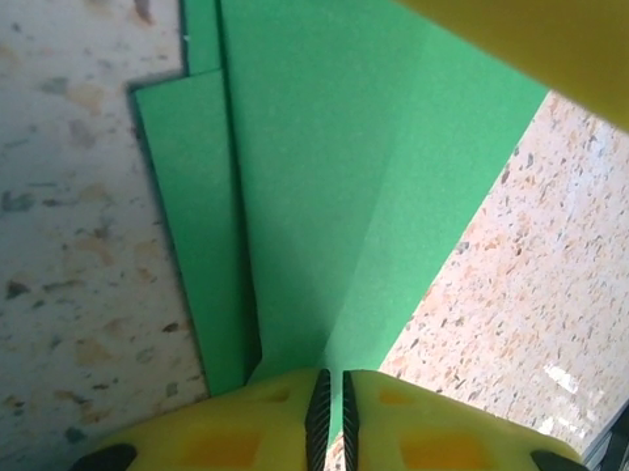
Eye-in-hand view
Input: which one is more distant the spot at pixel (495, 128) or the spot at pixel (227, 111)
Output: spot at pixel (495, 128)
Input: Compare the spot at pixel (537, 143) with the spot at pixel (342, 189): which one is closer to the camera?
Output: spot at pixel (342, 189)
Input: Tell me the distance between the spot at pixel (211, 297) and the spot at pixel (537, 143). Use m. Number only.
Output: 0.085
Input: So how far away from us is the spot at pixel (291, 160) in this picture, in m? Number only.
Output: 0.071
Input: How far into the scene is the spot at pixel (211, 297), counting from the camera, in m? Number only.
Output: 0.071
